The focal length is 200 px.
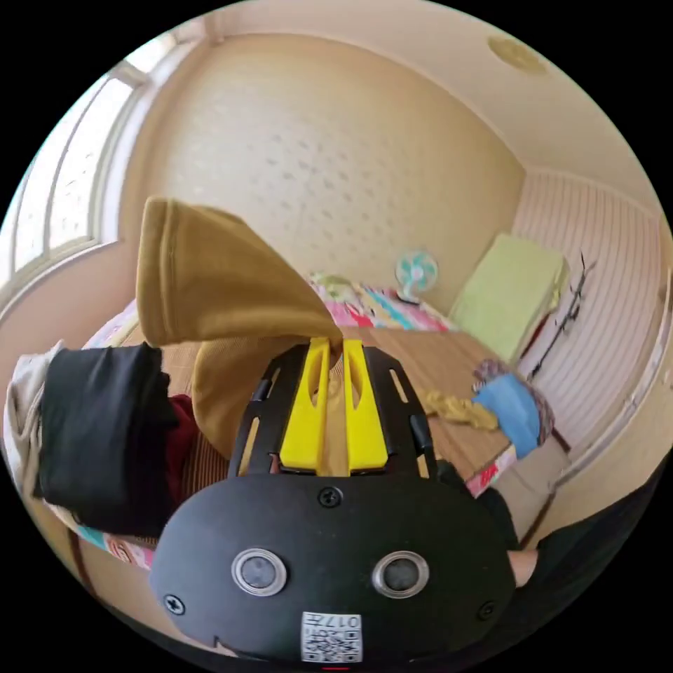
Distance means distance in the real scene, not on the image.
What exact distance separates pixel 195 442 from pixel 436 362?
0.938 meters

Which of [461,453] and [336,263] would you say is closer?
[461,453]

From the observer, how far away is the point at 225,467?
31.7cm

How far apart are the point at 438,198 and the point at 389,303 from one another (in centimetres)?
112.5

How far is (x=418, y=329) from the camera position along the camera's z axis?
1.144m

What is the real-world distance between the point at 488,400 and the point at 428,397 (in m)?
0.288

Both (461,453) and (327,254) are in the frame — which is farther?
(327,254)

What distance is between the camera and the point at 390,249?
1.584 metres

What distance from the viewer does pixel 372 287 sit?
1.710 metres

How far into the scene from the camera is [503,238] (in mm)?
1603

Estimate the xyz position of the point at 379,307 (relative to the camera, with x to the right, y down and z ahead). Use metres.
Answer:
(0.261, -0.241, 1.318)

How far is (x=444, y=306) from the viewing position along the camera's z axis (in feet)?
7.058

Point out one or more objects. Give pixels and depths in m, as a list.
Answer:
- green cushion (507, 294): 1.576 m
- fan (416, 274): 1.472 m

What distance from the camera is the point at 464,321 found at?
204.5cm

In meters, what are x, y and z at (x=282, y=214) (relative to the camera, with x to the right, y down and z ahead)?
(-0.416, -0.915, 1.214)

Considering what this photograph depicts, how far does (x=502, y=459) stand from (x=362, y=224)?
1660mm

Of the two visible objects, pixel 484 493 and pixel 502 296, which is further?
pixel 502 296

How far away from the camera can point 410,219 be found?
145.8cm
